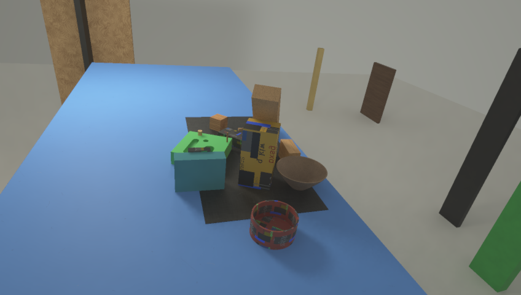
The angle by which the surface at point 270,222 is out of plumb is 90 deg.
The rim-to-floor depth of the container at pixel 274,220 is 4 centimeters.
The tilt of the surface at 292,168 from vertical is 41 deg.
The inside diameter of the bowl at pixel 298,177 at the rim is 11 centimeters.
